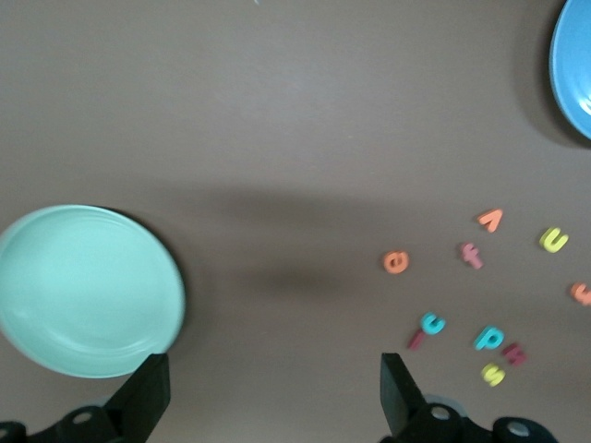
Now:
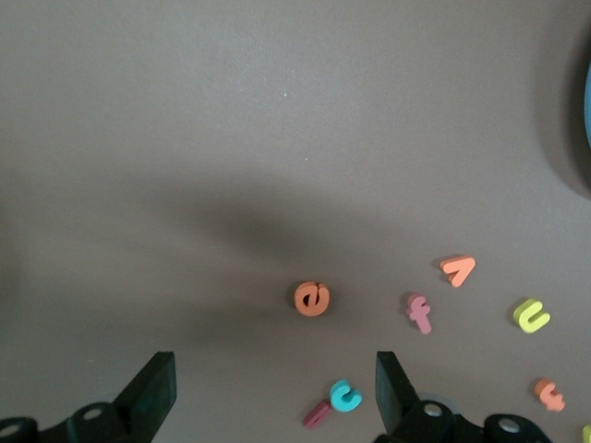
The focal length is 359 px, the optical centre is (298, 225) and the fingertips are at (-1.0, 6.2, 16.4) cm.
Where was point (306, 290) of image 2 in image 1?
[391, 257]
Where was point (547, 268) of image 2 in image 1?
[556, 203]
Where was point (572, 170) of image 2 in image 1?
[556, 131]
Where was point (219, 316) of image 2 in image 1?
[336, 285]
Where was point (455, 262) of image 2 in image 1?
[488, 215]
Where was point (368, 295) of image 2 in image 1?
[433, 251]
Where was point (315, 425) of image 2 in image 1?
[416, 346]
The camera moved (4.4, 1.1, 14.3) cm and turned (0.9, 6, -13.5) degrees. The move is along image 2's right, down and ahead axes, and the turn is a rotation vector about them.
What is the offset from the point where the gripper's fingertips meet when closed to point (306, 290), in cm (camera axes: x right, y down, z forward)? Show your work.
Match in image 1: (391, 257)
Lens distortion: small
With the camera's turn undone = (391, 257) rotated by (-0.9, -6, 13.5) degrees = (342, 278)
Shift in x = 342 - 306 = 36 px
Pixels from centre = 342 - 298 = 44 px
Depth = (focal length * move right - pixels from centre * move ahead) / shift = (359 * 4.4 - 44 * 14.3) / 36 = (1579.6 - 629.2) / 36 = 950.4 / 36 = 26.4 cm
Right of the camera = (x - centre x) * depth / focal length = (306 - 298) * 26.4 / 359 = 0.6 cm
Down from the camera = (y - centre y) * depth / focal length = (290 - 225) * 26.4 / 359 = 4.8 cm
From the fingertips = (right, down, depth) - fingertips = (0.6, 4.8, 26.4) - (-1.0, 6.2, 16.4) = (1.6, -1.4, 10.0) cm
Would the fingertips close on that exact spot? no
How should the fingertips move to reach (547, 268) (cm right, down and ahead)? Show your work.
Match in image 1: (556, 203)
Lens distortion: small
With the camera's turn undone = (556, 203) rotated by (-0.9, -6, 13.5) degrees = (501, 263)
Shift in x = 501 - 547 = -46 px
Pixels from centre = 501 - 298 = 203 px
Depth = (focal length * move right - pixels from centre * move ahead) / shift = (359 * 4.4 - 203 * 14.3) / (-46) = (1579.6 - 2902.9) / (-46) = -1323.3 / (-46) = 28.8 cm
Right of the camera: about 20.2 cm
Down from the camera: about 3.4 cm
From the fingertips = (right, down, depth) - fingertips = (20.2, 3.4, 28.8) - (-1.0, 6.2, 16.4) = (21.2, -2.8, 12.4) cm
Would the fingertips close on that exact spot? no
